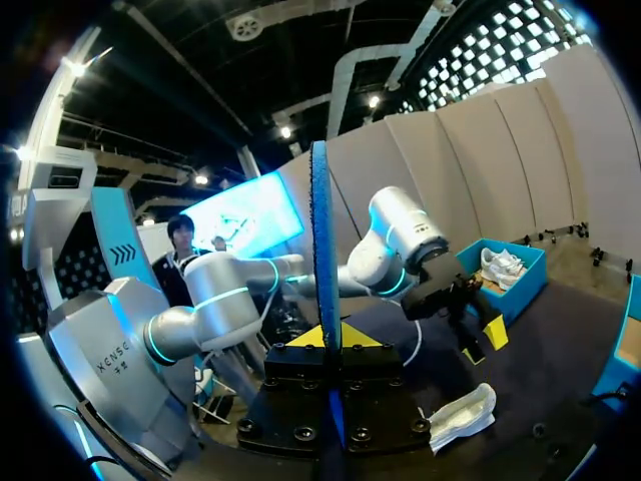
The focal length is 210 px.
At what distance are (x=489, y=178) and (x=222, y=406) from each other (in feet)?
12.283

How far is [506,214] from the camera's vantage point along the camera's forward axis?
72.73 inches

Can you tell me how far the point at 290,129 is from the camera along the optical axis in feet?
16.687

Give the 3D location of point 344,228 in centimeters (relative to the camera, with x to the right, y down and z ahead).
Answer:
(8.7, -16.9, 203.0)

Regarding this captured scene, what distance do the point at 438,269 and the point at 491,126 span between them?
241.3cm

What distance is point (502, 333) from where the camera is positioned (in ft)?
0.590

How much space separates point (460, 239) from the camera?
2.015 m

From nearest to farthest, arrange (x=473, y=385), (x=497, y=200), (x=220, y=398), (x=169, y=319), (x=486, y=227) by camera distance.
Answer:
1. (x=169, y=319)
2. (x=473, y=385)
3. (x=220, y=398)
4. (x=497, y=200)
5. (x=486, y=227)

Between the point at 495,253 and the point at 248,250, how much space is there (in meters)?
1.775

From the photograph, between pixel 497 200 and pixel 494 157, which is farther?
pixel 497 200

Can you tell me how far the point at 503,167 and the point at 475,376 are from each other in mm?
2314

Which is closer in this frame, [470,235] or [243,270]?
[243,270]

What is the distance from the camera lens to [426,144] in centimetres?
181.9

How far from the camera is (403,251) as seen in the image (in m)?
0.349

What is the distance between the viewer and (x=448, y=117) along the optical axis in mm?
1802

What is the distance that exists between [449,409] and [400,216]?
1.393 ft

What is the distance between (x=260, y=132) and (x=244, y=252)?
4.679m

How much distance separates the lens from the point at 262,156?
5571mm

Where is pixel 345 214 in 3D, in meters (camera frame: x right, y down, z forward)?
(0.095, -0.301, 1.998)

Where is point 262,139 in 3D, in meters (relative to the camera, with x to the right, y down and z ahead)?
(-1.983, -2.934, 5.033)

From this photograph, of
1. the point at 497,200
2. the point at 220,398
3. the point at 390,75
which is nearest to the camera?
the point at 220,398

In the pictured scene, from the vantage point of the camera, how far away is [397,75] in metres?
4.136

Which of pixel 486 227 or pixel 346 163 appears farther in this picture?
pixel 486 227
